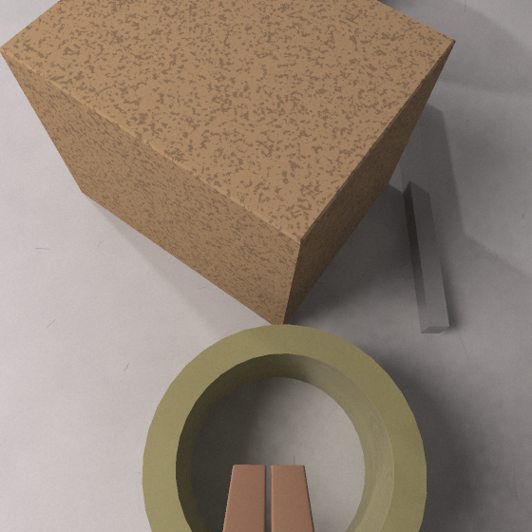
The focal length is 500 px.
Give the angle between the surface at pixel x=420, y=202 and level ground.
Roughly 0 degrees
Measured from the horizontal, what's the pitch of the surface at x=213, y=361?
Roughly 0 degrees
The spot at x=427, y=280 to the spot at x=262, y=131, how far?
Roughly 0.120 metres
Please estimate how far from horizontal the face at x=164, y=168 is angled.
Roughly 90 degrees
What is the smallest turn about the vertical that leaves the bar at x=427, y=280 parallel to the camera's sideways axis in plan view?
Roughly 90 degrees
